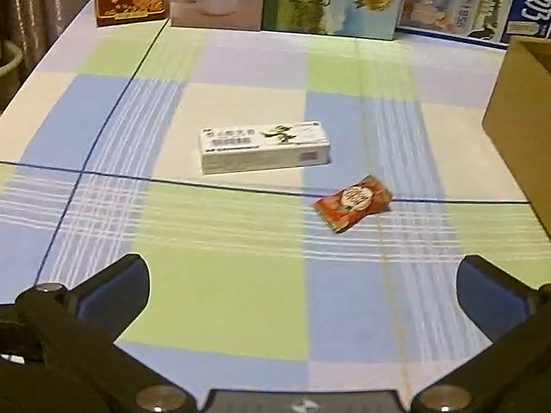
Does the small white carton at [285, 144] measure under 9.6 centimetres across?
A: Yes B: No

A

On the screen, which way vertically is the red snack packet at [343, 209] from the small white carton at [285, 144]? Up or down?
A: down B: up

A

